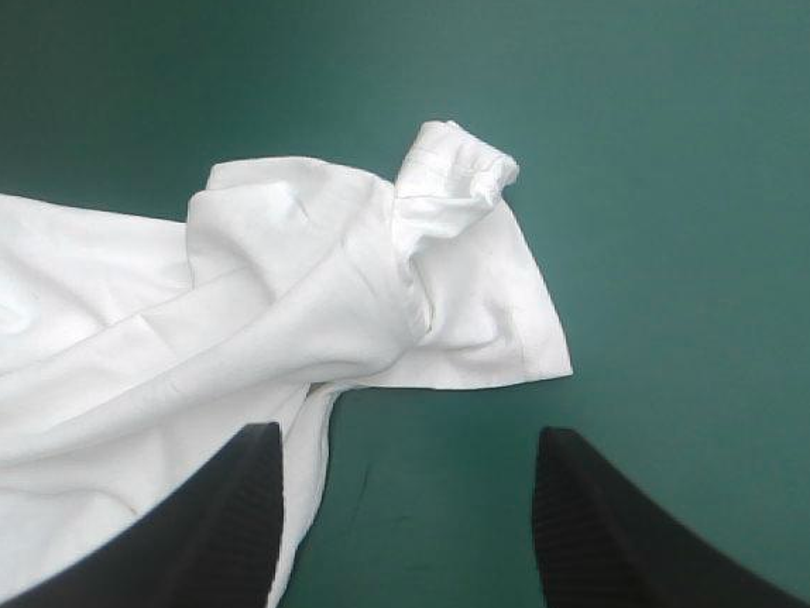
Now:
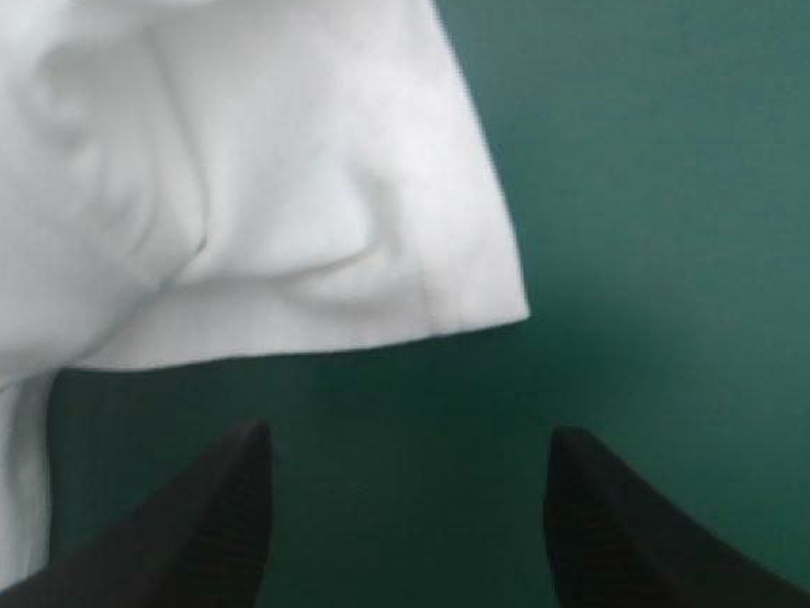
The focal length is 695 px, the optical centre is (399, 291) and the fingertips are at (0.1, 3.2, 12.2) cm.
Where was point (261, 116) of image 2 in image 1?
[449, 275]
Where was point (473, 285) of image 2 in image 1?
[545, 357]
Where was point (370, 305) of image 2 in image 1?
[496, 364]
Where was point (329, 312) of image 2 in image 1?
[475, 368]
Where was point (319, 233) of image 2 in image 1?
[473, 330]
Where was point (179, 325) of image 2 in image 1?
[409, 369]
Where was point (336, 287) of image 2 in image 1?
[480, 355]
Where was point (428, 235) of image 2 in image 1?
[524, 332]
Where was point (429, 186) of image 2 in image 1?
[523, 311]
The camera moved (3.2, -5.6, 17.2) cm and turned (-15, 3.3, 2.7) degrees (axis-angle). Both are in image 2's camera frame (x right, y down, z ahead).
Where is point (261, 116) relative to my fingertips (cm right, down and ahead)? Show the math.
Same point in image 1: (449, 275)
Lens distortion: small
Without the rotation = (449, 275) rotated by (15, -3.3, -2.7) degrees = (405, 86)
Disparity in x = 405 - 261 = 144 px
Pixels from centre = 405 - 399 = 6 px
Depth = (focal length * move right - pixels from centre * move ahead) / disparity = (695 * 3.2 - 6 * 17.2) / 144 = (2224 - 103.2) / 144 = 2120.8 / 144 = 14.7 cm
Right of the camera = (x - centre x) * depth / focal length = (261 - 399) * 14.7 / 695 = -2.9 cm
Down from the camera = (y - centre y) * depth / focal length = (116 - 291) * 14.7 / 695 = -3.7 cm
Offset = (right, down, depth) - fingertips = (-2.9, -3.7, 14.7) - (0.1, 3.2, 12.2) = (-3.0, -6.9, 2.5) cm
Between the fingers? no
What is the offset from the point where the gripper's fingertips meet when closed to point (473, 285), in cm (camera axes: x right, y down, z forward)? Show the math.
Same point in image 1: (545, 357)
Lens distortion: small
Without the rotation = (545, 357) rotated by (15, -3.3, -2.7) degrees = (503, 168)
Disparity in y = 168 - 285 = -117 px
Pixels from centre = 168 - 291 = -123 px
Depth = (focal length * move down - pixels from centre * move ahead) / disparity = (695 * (-5.6) - (-123) * 17.2) / (-117) = (-3892 - (-2115.6)) / (-117) = -1776.4 / (-117) = 15.2 cm
Right of the camera = (x - centre x) * depth / focal length = (473 - 399) * 15.2 / 695 = 1.6 cm
Down from the camera = (y - centre y) * depth / focal length = (285 - 291) * 15.2 / 695 = -0.1 cm
Offset = (right, down, depth) - fingertips = (1.6, -0.1, 15.2) - (0.1, 3.2, 12.2) = (1.5, -3.3, 3.0) cm
Between the fingers? no
